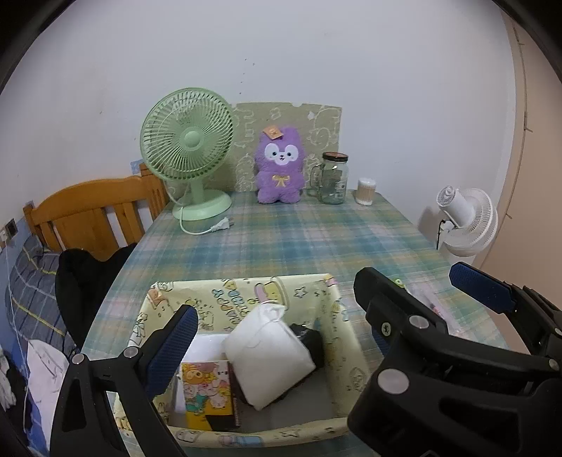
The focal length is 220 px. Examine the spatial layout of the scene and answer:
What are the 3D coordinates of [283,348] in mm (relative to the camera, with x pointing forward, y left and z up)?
(176, 0, -90)

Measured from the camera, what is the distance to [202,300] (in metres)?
0.213

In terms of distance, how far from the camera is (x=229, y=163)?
61.3 cm

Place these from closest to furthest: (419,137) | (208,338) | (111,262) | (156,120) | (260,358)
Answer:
(260,358), (208,338), (156,120), (419,137), (111,262)

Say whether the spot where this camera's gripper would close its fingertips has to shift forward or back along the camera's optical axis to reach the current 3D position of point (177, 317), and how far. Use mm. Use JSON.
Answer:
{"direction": "back", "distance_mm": 37}

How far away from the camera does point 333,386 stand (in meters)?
0.178

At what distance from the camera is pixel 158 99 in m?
0.452

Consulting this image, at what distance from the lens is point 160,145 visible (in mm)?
354

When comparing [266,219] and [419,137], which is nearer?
[266,219]

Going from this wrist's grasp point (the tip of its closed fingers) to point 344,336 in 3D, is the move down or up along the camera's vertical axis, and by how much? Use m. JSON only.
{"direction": "down", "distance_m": 0.041}

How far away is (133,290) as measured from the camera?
31.3 cm

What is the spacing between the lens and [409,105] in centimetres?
53.0

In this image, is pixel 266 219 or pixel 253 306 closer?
pixel 253 306

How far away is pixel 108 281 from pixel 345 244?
800mm

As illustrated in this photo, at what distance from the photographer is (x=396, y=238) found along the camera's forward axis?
46.0 centimetres

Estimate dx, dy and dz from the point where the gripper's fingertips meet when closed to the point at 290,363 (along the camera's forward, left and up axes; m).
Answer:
(0.033, -0.006, -0.064)

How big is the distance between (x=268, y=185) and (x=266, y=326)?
0.435m

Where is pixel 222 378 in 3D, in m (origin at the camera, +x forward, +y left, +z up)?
(0.171, 0.057, -0.125)

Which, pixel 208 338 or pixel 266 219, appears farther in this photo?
pixel 266 219

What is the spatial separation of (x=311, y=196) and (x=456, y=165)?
2.259 ft

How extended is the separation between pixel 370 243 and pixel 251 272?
0.260m

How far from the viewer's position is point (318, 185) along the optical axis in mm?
602

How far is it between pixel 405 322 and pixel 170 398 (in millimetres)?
243

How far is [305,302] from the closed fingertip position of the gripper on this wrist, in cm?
10.6

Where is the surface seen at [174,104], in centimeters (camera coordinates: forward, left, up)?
(32.1, 21.6, 28.2)

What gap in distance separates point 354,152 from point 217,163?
43.2 centimetres

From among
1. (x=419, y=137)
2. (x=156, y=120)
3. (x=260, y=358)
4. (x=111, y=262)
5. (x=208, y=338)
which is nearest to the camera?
(x=260, y=358)
